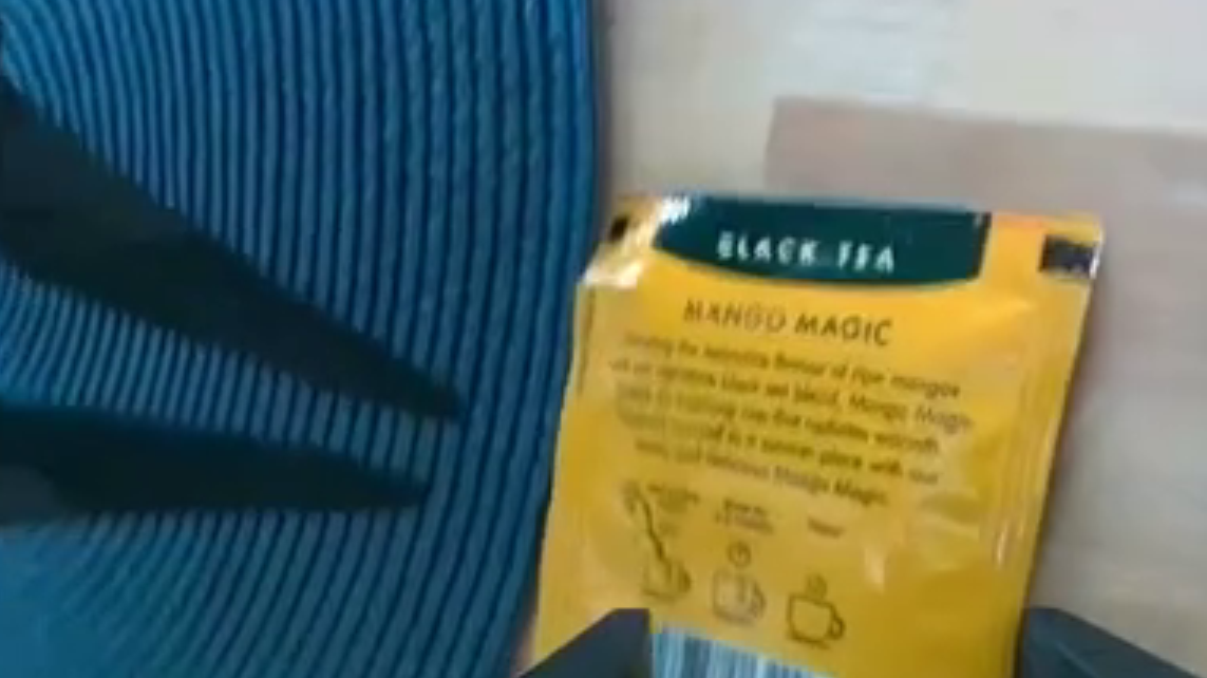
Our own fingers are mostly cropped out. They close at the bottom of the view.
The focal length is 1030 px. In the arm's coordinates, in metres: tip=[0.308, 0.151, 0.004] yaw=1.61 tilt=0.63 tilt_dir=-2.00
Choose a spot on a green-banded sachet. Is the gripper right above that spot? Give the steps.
Green-banded sachet: pixel (812, 464)
Spot straight below the gripper: (880, 652)
Gap right in the picture ≈ -0.008 m
Gap up in the picture ≈ 0.021 m
Picture right, in the arm's axes = (cos(yaw), sin(yaw)) = (cos(1.61), sin(1.61)) = (-0.039, 0.999)
Picture up, in the arm's axes = (-sin(yaw), cos(yaw)) = (-0.999, -0.039)
Move = gap right × picture right + gap up × picture up = -0.008 × (-0.039, 0.999) + 0.021 × (-0.999, -0.039) = (-0.021, -0.009) m
Target = tip + move = (0.308, 0.151) + (-0.021, -0.009) = (0.287, 0.142) m
Distance to move = √((-0.021)² + (-0.009)²) = 0.023 m
Lined up (within 0.02 m)? 0.023 ≥ 0.02, so no
